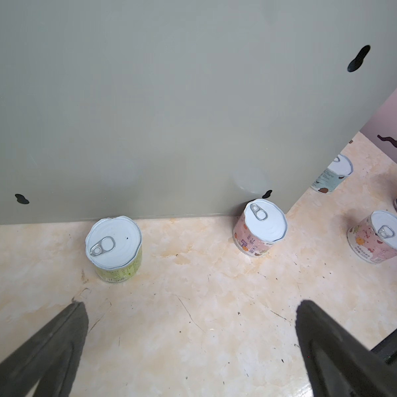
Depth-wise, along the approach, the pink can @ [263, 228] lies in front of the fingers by 9.0 inches.
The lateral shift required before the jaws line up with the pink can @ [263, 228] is 4.9 inches to the right.
